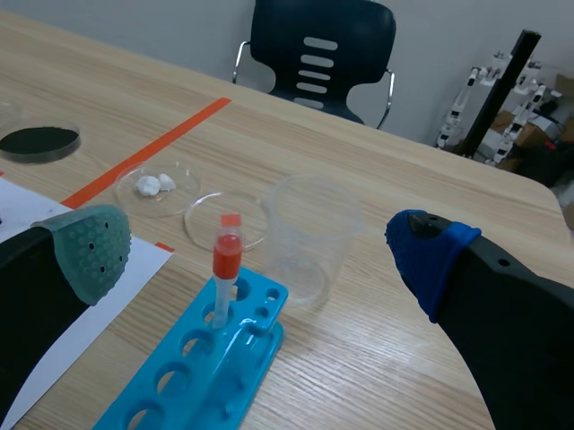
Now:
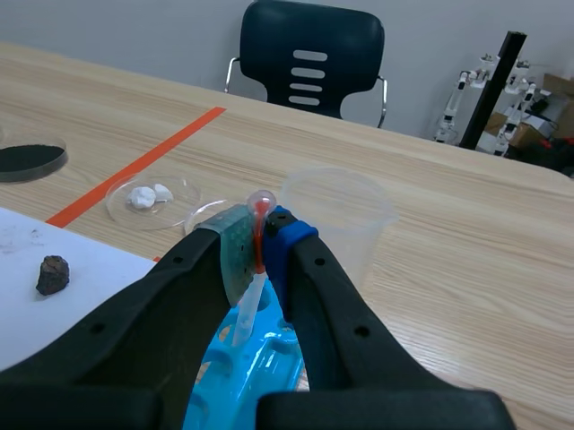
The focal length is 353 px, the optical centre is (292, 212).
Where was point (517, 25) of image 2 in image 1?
[533, 24]
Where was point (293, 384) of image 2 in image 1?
[268, 361]
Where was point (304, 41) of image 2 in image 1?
[315, 29]
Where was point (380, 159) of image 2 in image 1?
[372, 160]
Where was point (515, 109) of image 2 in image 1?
[523, 108]
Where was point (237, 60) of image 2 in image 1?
[247, 44]
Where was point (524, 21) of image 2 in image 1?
[540, 21]
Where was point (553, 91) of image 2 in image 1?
[564, 93]
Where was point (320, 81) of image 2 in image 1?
[329, 70]
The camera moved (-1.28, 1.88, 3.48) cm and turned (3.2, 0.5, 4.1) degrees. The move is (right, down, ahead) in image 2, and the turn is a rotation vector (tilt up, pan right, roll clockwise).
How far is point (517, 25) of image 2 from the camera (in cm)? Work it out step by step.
In image 1: (533, 24)
Lens distortion: small
Without the rotation = (533, 24) rotated by (-3.2, -0.5, -4.1) degrees = (509, 34)
Shift in y = 34 - 25 = 9 px, too small to triangulate
Estimated depth: about 147.7 cm
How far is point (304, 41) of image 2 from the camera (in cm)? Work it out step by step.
In image 1: (315, 29)
Lens distortion: small
Without the rotation = (315, 29) rotated by (-3.2, -0.5, -4.1) degrees = (299, 52)
Shift in y = 52 - 41 = 11 px
Pixels from centre = 52 - 212 = -160 px
Depth = (focal length * move down - pixels from centre * move ahead) / shift = (353 * 1.88 - (-160) * 3.48) / 11 = (663.64 - (-556.8)) / 11 = 1220.44 / 11 = 110.9 cm
